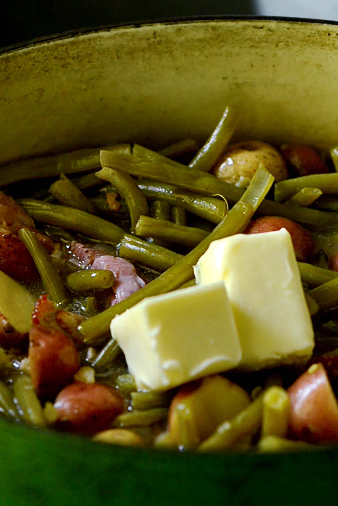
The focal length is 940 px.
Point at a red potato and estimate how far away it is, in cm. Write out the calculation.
Position in the image: (51, 361)
Endpoints: (49, 328), (53, 399)
Apparent size = sqrt((53 - 49)^2 + (399 - 328)^2) = 71 px
Actual size ≈ 2.5 cm
Distance from the camera = focal length * actual size / apparent size = 940 * 2.5 / 71 = 33.1 cm
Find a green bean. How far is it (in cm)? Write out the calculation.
Position in the image: (181, 266)
Endpoints: (85, 340), (270, 182)
Apparent size = sqrt((270 - 85)^2 + (340 - 182)^2) = 243 px
Actual size ≈ 9.4 cm
Distance from the camera = focal length * actual size / apparent size = 940 * 9.4 / 243 = 36.4 cm
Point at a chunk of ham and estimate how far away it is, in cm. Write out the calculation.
Position in the image: (113, 265)
Endpoints: (73, 241), (136, 291)
Apparent size = sqrt((136 - 73)^2 + (291 - 241)^2) = 80 px
Actual size ≈ 3.2 cm
Distance from the camera = focal length * actual size / apparent size = 940 * 3.2 / 80 = 37.6 cm
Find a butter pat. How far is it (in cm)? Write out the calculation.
Position in the image: (262, 296)
Endpoints: (237, 235), (290, 362)
Apparent size = sqrt((290 - 237)^2 + (362 - 235)^2) = 138 px
Actual size ≈ 4.8 cm
Distance from the camera = focal length * actual size / apparent size = 940 * 4.8 / 138 = 32.7 cm
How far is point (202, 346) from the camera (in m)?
0.31
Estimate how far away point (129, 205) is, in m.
0.40
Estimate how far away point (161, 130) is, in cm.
43.9
